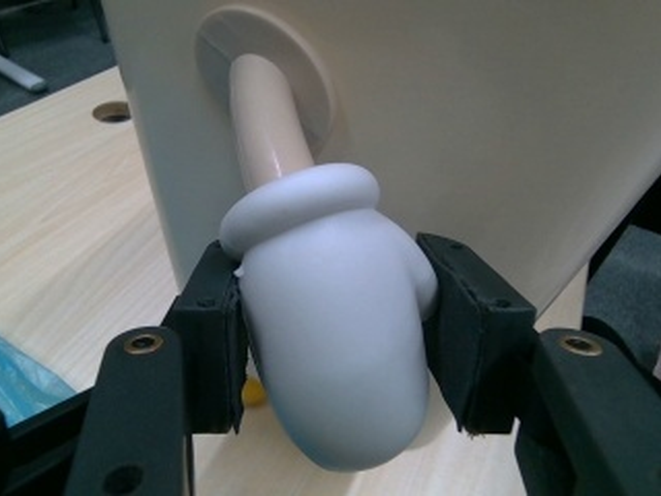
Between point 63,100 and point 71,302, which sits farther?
point 63,100

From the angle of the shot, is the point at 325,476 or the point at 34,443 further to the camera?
the point at 325,476

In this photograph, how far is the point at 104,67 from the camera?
1.80m

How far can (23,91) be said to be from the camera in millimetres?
1590

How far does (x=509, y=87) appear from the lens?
115 mm

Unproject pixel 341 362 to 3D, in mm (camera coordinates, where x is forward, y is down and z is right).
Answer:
(77, 20, 2)

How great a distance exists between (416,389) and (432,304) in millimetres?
18

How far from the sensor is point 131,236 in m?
0.37

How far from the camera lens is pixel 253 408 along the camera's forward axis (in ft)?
0.93

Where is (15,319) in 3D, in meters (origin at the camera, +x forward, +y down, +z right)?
(0.296, 0.050, -0.221)

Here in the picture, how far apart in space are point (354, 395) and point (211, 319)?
2.8 cm

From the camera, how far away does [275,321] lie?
0.08m

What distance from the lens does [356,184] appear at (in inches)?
3.27

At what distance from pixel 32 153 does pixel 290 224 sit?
0.46 meters

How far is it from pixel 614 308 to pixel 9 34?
101.02 inches

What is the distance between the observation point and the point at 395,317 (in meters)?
0.08

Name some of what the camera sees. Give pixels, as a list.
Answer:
- bin [438,114]

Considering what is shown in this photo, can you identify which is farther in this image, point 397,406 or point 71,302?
point 71,302
